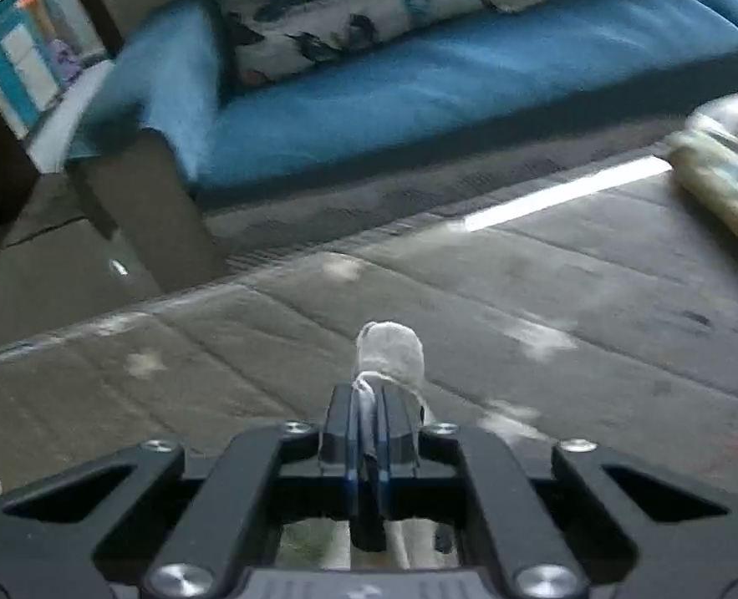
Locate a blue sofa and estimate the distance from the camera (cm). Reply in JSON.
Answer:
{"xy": [531, 73], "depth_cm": 104.6}

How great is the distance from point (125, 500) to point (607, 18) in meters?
1.302

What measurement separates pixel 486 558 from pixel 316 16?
4.710 ft

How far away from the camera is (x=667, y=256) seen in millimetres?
298

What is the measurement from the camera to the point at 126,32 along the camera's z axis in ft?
5.562

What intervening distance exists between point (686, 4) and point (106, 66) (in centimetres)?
318.6

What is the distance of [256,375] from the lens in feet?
1.084

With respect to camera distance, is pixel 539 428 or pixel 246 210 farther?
pixel 246 210

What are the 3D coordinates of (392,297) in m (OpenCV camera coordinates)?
(0.013, -0.001, 0.340)

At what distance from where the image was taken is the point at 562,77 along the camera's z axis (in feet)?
3.307

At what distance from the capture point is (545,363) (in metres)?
0.281

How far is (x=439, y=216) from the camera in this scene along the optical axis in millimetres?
374

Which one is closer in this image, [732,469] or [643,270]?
[732,469]

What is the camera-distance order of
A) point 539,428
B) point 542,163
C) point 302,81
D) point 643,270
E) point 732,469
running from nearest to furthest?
point 732,469 < point 539,428 < point 643,270 < point 542,163 < point 302,81

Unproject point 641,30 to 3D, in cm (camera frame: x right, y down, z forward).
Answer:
(53.0, -51.1, 104.2)

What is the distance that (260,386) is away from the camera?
32.5cm

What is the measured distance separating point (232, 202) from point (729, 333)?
3.172ft

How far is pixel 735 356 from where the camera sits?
0.248 m
